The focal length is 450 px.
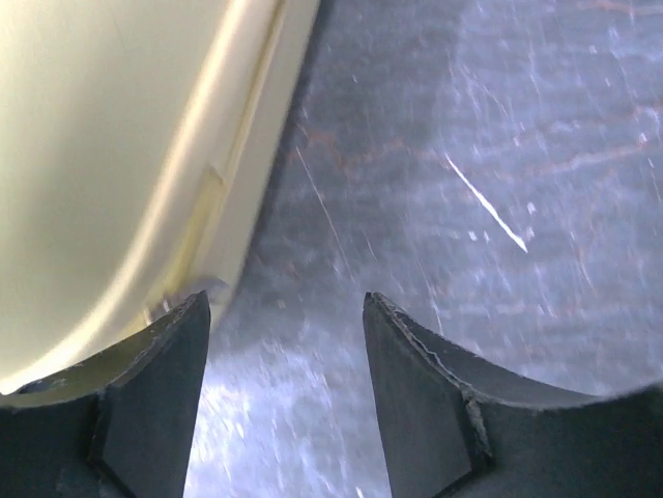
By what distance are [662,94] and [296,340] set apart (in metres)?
0.242

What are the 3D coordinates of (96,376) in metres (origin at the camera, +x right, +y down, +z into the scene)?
(-0.042, 0.023, 0.075)

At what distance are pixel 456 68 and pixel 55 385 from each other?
0.899 ft

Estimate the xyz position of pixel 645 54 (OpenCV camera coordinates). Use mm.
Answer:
(174, -108, 266)

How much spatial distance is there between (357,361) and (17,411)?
21.8 centimetres

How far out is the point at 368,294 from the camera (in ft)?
0.528

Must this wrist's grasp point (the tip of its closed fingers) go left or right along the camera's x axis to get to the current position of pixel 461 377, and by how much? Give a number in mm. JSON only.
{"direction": "right", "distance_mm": 38}

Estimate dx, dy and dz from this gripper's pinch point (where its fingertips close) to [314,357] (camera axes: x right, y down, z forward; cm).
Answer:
(0.6, 4.4, 10.4)

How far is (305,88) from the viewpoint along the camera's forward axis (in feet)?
0.942

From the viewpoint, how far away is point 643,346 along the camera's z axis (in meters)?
0.236

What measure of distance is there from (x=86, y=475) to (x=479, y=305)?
221mm

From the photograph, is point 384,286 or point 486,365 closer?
point 486,365

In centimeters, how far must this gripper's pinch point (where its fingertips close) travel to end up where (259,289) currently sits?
11.9

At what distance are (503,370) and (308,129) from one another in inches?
8.80

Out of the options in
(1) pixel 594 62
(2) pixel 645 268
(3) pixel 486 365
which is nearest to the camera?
(3) pixel 486 365

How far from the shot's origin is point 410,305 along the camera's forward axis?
0.829 ft

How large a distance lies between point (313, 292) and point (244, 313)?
0.141 feet

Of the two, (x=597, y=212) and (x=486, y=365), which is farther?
(x=597, y=212)

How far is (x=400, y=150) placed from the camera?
27.2 centimetres

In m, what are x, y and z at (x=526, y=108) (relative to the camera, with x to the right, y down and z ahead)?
(0.111, -0.081, 0.268)

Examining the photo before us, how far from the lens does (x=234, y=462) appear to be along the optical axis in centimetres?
24.6

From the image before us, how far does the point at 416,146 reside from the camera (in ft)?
0.889

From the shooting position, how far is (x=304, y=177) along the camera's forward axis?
0.275m

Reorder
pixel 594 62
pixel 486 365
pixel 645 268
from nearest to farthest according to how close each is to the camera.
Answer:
pixel 486 365 < pixel 645 268 < pixel 594 62

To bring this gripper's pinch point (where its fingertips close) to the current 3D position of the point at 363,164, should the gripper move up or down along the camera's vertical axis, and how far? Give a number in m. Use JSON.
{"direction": "up", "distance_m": 0.068}

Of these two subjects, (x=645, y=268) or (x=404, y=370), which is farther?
(x=645, y=268)

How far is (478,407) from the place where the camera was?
0.201 ft
